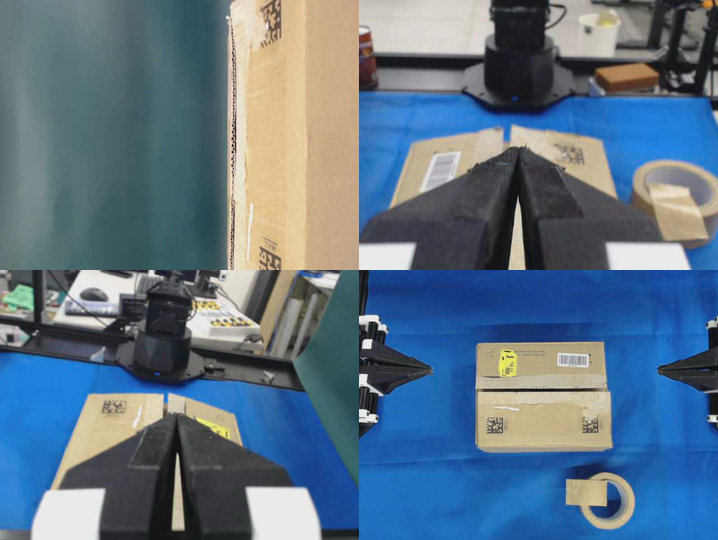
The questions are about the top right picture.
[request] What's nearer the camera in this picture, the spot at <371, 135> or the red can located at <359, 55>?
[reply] the spot at <371, 135>
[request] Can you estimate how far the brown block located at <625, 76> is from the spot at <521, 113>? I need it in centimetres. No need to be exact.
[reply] about 22 centimetres
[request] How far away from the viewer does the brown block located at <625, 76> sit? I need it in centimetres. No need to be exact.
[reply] about 82 centimetres
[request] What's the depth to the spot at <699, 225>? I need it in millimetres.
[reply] about 476 millimetres
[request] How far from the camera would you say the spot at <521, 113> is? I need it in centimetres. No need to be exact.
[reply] about 73 centimetres
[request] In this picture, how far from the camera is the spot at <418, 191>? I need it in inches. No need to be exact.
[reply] about 15 inches
